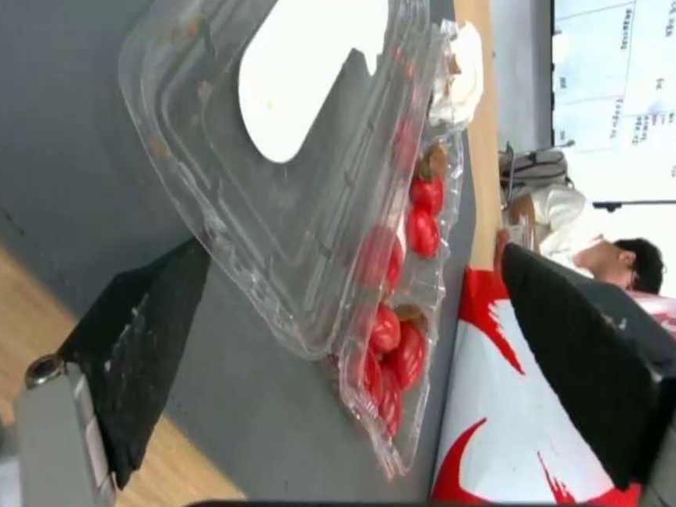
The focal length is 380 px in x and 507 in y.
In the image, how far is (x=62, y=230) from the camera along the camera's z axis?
3.32 inches

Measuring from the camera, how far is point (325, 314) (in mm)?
177

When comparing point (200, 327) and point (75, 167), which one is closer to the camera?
point (75, 167)

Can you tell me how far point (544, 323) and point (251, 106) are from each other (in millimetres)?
110

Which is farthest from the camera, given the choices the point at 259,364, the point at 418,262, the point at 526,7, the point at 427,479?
the point at 526,7

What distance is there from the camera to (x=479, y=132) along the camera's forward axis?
54.9 cm

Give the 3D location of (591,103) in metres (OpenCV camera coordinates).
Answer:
(1.706, -0.760, 2.607)

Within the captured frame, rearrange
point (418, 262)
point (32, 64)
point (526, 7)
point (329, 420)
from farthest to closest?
point (526, 7) → point (418, 262) → point (329, 420) → point (32, 64)

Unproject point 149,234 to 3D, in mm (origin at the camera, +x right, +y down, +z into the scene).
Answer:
(-53, -4, 104)

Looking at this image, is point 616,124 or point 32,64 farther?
point 616,124

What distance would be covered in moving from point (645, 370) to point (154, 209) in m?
0.12

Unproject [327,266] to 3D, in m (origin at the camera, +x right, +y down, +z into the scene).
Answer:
(-0.005, 0.005, 0.184)

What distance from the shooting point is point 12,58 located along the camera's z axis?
2.96 inches

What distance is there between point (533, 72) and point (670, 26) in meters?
0.75

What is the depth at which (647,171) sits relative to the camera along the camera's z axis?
103.66 inches

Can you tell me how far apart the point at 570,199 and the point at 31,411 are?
7.175 feet

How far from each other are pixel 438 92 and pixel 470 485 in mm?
252

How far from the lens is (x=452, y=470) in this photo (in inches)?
13.81

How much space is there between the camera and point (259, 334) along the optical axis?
145mm

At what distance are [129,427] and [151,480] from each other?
0.124 feet

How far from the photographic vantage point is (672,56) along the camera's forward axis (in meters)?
2.25

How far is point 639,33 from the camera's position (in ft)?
7.37

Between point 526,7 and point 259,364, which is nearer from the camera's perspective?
point 259,364
